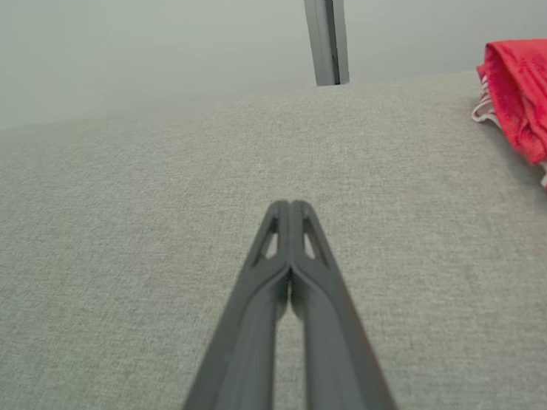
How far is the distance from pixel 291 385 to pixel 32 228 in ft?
0.745

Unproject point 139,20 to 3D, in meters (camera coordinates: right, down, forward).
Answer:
(-0.254, -0.352, 0.683)

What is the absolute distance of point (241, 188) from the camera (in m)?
0.253

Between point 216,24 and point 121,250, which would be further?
point 216,24

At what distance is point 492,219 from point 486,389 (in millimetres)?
91

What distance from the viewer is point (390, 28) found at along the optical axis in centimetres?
59.0

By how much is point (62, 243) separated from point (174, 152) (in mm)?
113

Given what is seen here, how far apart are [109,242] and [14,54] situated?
810 mm

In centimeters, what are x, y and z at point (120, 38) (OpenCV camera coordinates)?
(-30.1, -33.0, 71.6)

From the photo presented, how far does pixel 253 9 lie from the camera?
624 millimetres

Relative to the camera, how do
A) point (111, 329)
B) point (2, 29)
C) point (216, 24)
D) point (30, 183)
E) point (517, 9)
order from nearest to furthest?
point (111, 329)
point (30, 183)
point (517, 9)
point (216, 24)
point (2, 29)

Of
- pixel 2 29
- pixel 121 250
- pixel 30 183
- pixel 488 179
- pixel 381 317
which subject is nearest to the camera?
pixel 381 317

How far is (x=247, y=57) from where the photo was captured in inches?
26.82

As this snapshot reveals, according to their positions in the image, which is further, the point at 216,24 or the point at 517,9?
the point at 216,24

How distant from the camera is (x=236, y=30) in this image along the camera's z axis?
2.143 feet

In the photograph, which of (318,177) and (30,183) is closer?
(318,177)

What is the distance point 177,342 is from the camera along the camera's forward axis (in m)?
0.173

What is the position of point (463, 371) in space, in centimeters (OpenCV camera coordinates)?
(7.3, 6.4, 13.6)

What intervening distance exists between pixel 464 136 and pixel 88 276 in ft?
0.860

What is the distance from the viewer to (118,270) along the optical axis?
0.217 meters

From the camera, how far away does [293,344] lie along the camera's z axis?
15.9 cm

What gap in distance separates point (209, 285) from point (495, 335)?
134 millimetres

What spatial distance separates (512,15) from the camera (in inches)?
20.92
